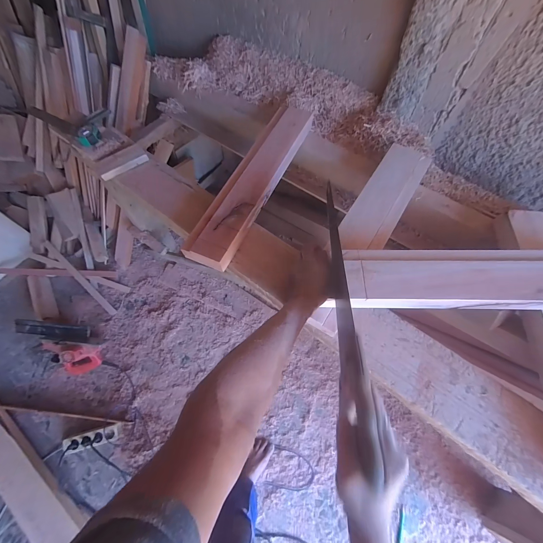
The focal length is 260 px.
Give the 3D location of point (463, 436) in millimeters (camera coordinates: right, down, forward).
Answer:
(344, 295, 469)

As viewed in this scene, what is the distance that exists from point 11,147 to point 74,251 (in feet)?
1.991

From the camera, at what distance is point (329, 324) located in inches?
20.70

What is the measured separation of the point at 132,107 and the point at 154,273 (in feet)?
2.455

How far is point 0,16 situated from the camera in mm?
1226

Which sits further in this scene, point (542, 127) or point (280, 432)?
point (280, 432)

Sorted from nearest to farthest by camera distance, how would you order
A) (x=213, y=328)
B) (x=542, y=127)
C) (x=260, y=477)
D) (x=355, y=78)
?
(x=542, y=127) < (x=355, y=78) < (x=260, y=477) < (x=213, y=328)

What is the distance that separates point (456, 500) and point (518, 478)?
0.764m

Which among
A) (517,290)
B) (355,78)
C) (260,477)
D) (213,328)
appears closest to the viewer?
(517,290)

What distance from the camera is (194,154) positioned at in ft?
4.606

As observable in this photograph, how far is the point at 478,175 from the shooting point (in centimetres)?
79.5

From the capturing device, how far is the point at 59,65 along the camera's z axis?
1059 mm

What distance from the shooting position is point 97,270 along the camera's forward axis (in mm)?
1359

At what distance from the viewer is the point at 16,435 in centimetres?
101.4

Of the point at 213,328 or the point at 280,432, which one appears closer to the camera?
the point at 280,432

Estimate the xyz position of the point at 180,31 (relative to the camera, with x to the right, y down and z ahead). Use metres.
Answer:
(-0.366, -0.961, 1.050)

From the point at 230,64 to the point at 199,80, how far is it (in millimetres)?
152

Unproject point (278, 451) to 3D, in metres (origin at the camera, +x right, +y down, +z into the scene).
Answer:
(0.028, 0.703, 1.022)

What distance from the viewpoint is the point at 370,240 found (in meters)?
0.603

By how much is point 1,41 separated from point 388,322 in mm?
2217

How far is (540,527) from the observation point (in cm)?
70.9

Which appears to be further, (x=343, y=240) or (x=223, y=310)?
(x=223, y=310)

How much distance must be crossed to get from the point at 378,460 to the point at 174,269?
49.70 inches
